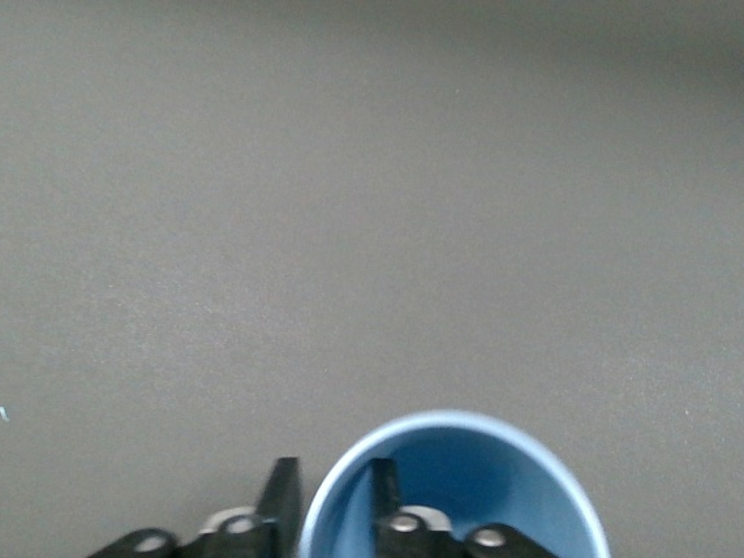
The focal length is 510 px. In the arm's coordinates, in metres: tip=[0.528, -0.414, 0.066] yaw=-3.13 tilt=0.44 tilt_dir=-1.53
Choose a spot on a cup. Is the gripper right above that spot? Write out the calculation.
Cup: at (469, 466)
Spot straight below the gripper: (336, 509)
Error right in the picture ≈ 0.048 m
Error up in the picture ≈ 0.014 m
Picture right, in the arm's axes = (cos(yaw), sin(yaw)) = (cos(-3.13), sin(-3.13)) = (-1.000, -0.012)
Picture up, in the arm's axes = (-sin(yaw), cos(yaw)) = (0.012, -1.000)
Move = error right * picture right + error up * picture up = 0.048 * (-1.000, -0.012) + 0.014 * (0.012, -1.000) = (-0.048, -0.015) m
New position = tip + move = (0.528, -0.414) + (-0.048, -0.015) = (0.480, -0.429) m
Length of the move = sqrt((-0.048)^2 + (-0.015)^2) = 0.050 m
Lined up (within 0.02 m)? 0.050 >= 0.02, so no
